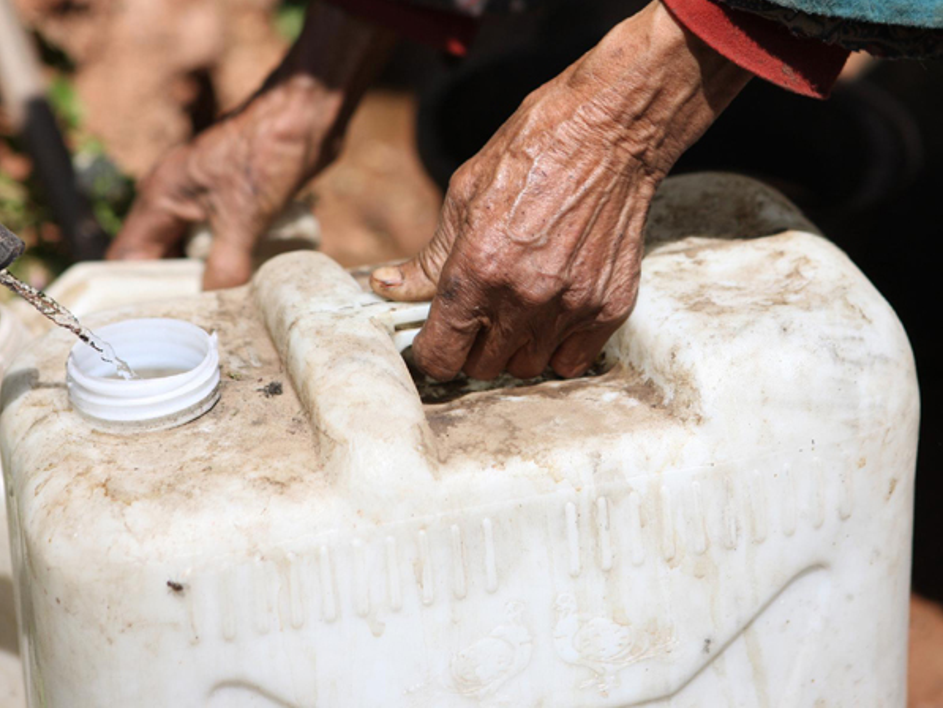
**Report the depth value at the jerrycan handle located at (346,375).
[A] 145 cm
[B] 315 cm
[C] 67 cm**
[C] 67 cm

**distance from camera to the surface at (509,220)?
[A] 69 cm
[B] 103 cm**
[A] 69 cm

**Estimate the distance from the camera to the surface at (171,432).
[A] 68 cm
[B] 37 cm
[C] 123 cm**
[A] 68 cm

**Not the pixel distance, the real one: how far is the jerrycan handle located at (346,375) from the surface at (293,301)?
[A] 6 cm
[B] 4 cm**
[A] 6 cm

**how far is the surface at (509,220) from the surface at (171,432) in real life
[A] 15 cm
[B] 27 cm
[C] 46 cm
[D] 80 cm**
[A] 15 cm

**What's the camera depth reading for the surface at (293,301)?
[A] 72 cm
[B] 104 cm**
[A] 72 cm

